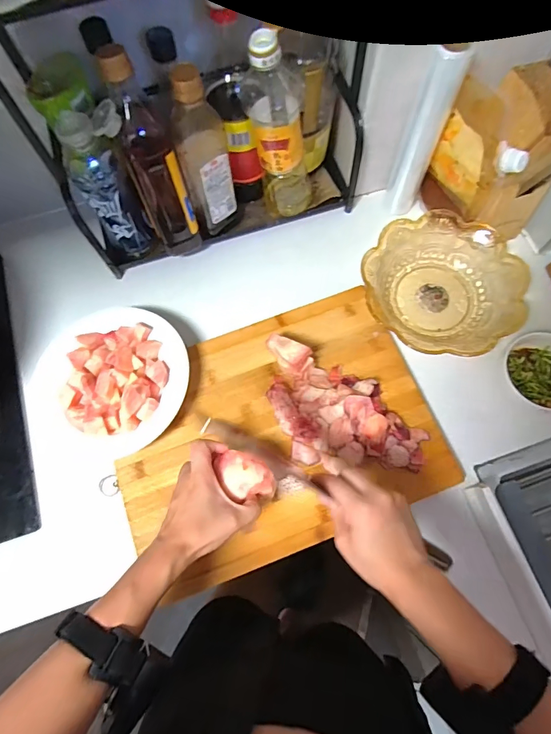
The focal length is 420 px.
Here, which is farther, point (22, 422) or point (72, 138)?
point (22, 422)

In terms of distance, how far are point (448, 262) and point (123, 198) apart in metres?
0.483

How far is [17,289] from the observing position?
0.667m

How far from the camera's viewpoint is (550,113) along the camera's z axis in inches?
17.97

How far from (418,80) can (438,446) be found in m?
0.446

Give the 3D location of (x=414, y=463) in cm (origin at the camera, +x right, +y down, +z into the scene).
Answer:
(17.6, 12.3, 52.9)

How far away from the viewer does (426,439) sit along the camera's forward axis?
0.548 meters

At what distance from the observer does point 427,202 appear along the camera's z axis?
66.1cm

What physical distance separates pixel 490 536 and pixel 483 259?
0.396m

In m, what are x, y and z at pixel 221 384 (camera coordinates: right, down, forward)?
(-0.076, 0.026, 0.583)

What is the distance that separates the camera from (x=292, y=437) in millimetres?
551

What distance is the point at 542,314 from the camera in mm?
631

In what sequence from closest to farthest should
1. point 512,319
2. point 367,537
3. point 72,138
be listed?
point 367,537, point 72,138, point 512,319

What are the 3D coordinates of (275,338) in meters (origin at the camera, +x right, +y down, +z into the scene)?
(0.000, -0.038, 0.551)

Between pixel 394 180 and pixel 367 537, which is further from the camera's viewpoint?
pixel 394 180

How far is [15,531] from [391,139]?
0.731 meters

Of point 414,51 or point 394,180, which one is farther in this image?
point 394,180

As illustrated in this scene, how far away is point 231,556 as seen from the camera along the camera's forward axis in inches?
19.71

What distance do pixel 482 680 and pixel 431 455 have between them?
26.8cm

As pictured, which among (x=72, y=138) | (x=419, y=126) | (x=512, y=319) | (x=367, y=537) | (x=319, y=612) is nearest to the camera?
(x=367, y=537)

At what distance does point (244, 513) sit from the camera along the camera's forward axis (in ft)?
1.396

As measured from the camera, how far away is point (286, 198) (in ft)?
2.146

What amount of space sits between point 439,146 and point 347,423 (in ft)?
1.304
